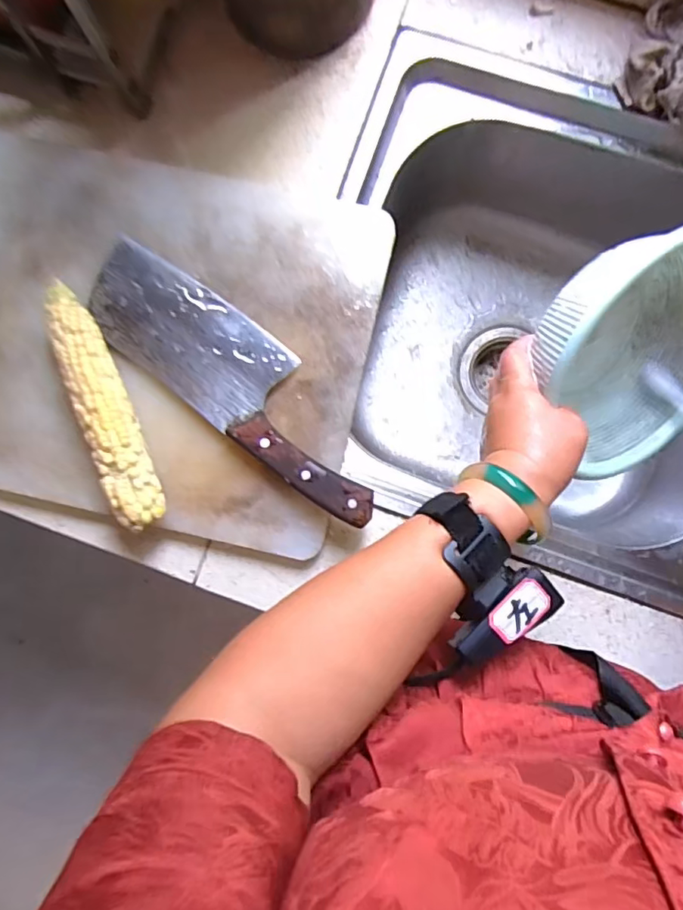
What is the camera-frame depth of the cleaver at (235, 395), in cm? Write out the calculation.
Opposite edges: (95, 281), (373, 497)
Physical size across the line of sight ≈ 28.0 cm
Apparent size = √((373 − 95)² + (497 − 281)²) = 352 px
Focal length ≈ 550 px
Distance from the camera = focal length × physical size ÷ apparent size = 550 × 28.0 ÷ 352 = 43.8 cm
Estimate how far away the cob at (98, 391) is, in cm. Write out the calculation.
Opposite edges: (55, 279), (147, 527)
Physical size across the line of sight ≈ 20.7 cm
Apparent size = √((147 − 55)² + (527 − 279)²) = 265 px
Distance from the camera = focal length × physical size ÷ apparent size = 550 × 20.7 ÷ 265 = 43.0 cm
